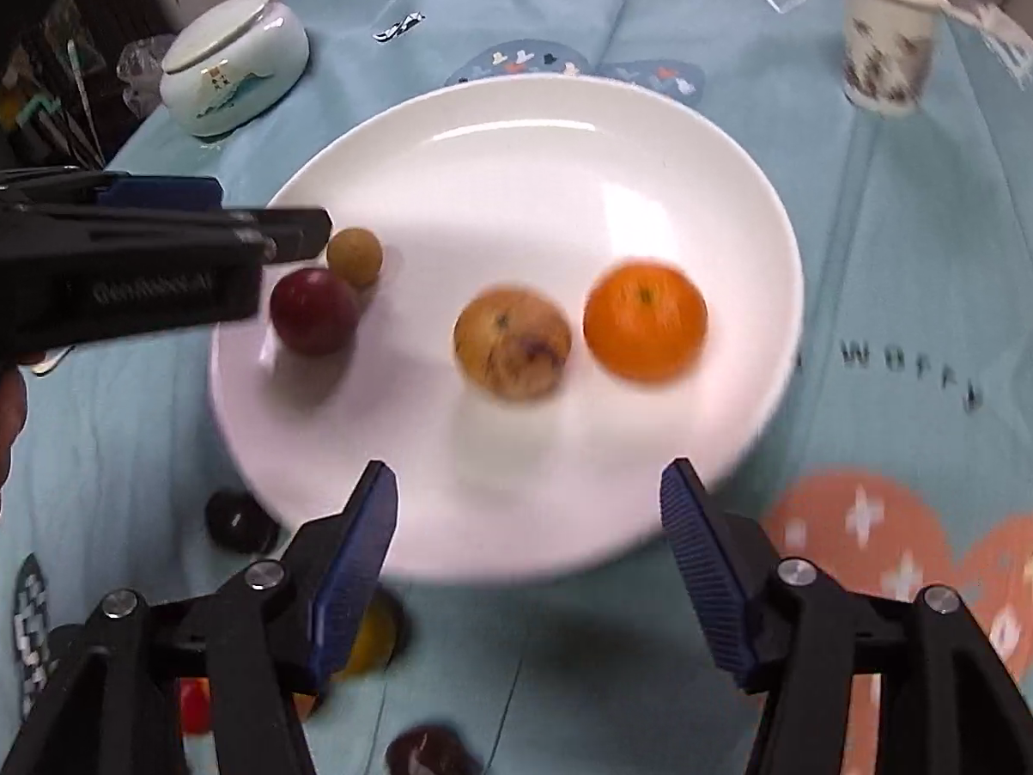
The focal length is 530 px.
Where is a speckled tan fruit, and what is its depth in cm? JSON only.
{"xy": [510, 341], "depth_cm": 17.5}
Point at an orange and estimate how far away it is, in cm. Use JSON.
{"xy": [645, 332], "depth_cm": 17.3}
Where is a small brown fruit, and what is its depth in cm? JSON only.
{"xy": [355, 255], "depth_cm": 22.7}
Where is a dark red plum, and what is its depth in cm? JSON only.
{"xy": [312, 311], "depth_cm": 20.1}
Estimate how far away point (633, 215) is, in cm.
23.6
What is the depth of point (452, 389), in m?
0.208
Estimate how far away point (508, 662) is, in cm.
15.6
